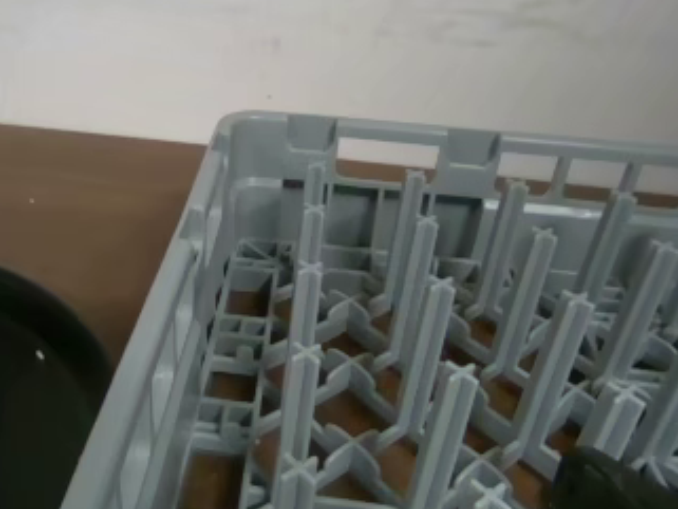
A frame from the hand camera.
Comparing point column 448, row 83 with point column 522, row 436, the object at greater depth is point column 448, row 83.
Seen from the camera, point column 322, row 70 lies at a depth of 612 millimeters.
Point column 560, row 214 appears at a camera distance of 458 millimeters.
